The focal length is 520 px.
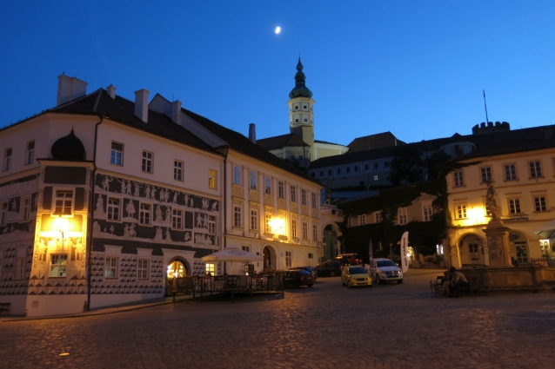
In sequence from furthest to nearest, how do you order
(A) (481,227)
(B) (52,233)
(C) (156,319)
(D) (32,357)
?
1. (A) (481,227)
2. (B) (52,233)
3. (C) (156,319)
4. (D) (32,357)

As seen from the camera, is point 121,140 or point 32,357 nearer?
point 32,357

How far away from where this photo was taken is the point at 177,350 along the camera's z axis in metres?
10.8

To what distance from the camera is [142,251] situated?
3142 cm

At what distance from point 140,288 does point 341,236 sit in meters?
34.0

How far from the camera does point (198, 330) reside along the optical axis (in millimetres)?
14125

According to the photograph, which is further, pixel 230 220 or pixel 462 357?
pixel 230 220

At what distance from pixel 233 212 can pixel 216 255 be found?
1099 centimetres

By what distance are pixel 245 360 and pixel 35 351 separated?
537cm

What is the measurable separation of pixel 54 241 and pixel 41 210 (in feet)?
6.06

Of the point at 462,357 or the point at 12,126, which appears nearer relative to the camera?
the point at 462,357

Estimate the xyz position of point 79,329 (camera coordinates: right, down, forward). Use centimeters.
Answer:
(-624, 458, 1636)

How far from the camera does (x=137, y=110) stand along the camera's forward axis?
35.7 meters

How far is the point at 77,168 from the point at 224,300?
1107 centimetres

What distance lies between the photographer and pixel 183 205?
3538 cm

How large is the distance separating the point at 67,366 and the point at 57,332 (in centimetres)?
715

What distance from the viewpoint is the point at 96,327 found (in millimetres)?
16688

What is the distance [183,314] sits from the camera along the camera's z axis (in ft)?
65.4

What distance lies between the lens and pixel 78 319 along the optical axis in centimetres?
2167

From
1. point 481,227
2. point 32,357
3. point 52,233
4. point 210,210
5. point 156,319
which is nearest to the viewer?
point 32,357

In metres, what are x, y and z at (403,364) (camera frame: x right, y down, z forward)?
(2.06, 2.95, 8.49)

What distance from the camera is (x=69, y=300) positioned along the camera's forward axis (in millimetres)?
27078

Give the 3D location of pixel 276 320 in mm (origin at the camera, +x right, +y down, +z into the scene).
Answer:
(-40, 4136, 15703)
